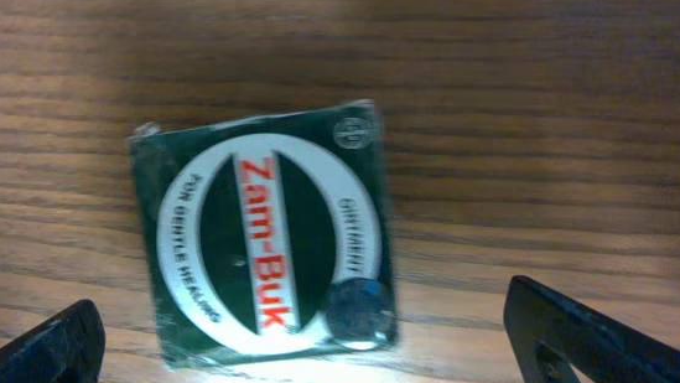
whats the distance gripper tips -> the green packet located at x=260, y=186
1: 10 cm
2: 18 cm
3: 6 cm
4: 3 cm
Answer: 4
